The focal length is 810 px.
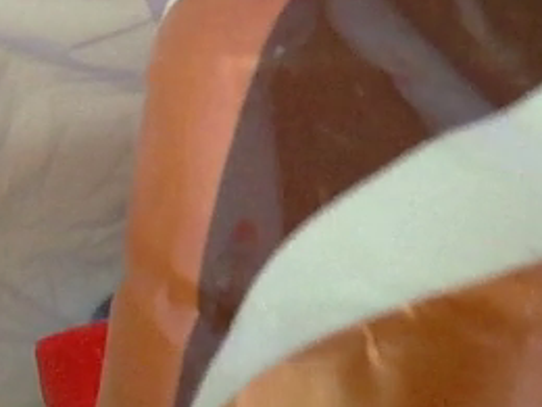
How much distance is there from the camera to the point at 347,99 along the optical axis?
60mm

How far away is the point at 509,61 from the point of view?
5.9cm

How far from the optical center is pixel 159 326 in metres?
0.062

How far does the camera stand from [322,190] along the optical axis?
0.059m

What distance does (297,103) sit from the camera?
6.0 centimetres

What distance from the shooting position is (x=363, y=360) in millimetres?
55

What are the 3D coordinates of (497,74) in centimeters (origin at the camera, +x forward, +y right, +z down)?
(5.9, 1.6, -0.9)

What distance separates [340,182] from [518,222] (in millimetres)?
13

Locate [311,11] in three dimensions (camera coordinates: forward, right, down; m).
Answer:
(0.062, 0.003, -0.014)

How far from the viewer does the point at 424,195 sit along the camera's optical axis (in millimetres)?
57

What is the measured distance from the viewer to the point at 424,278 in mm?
55

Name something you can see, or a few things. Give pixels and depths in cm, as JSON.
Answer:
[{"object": "bottle", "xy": [401, 399], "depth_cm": 5.4}]
